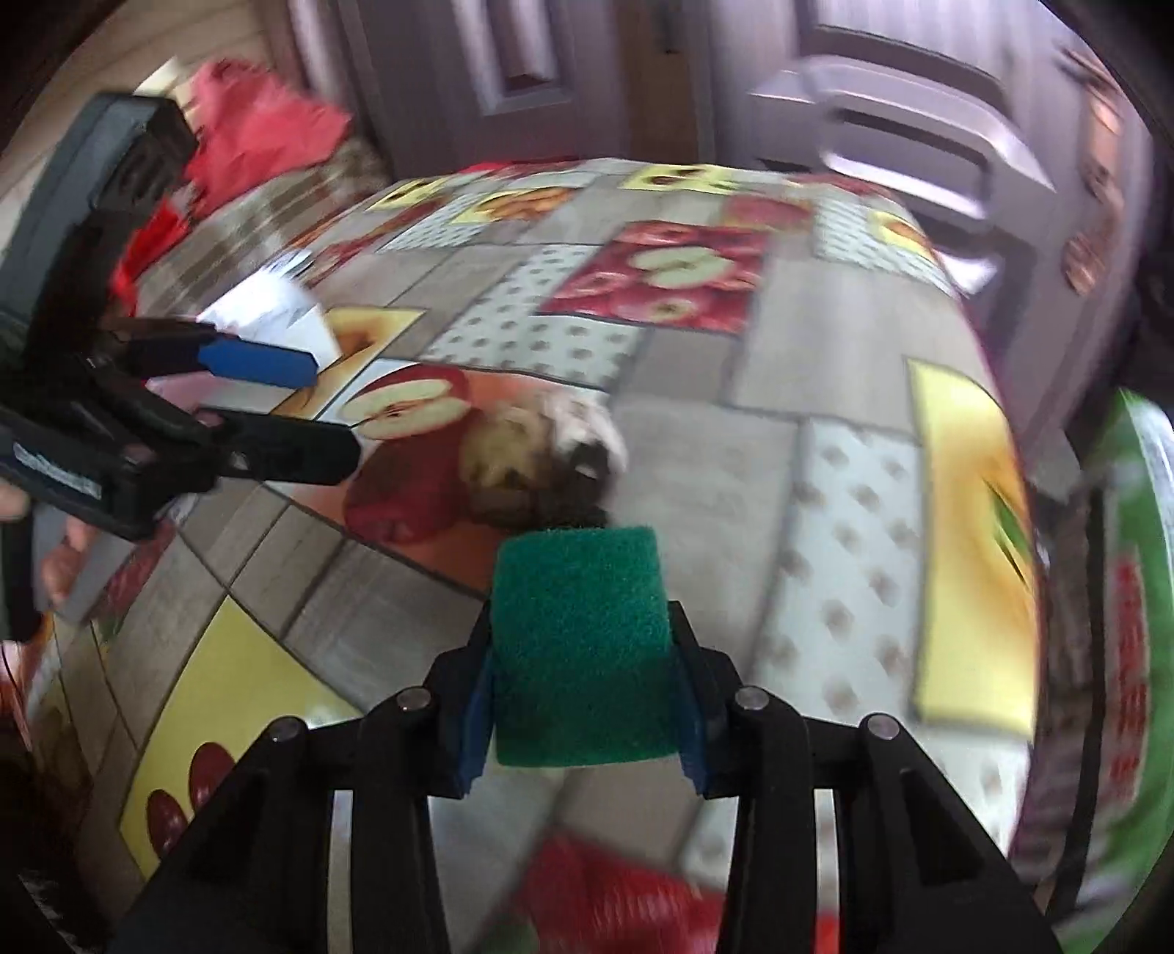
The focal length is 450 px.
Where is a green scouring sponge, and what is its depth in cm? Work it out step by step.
Position in the image: (580, 614)
Edges: (492, 651), (671, 643)
Span in pixels = sqrt((671 - 492)^2 + (651 - 643)^2) = 179 px
Actual span: about 3.9 cm
Distance = focal length * actual span / span in pixels = 450 * 3.9 / 179 = 9.8 cm
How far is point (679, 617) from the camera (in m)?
0.104
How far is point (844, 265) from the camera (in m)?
0.226
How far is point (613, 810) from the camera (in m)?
0.097
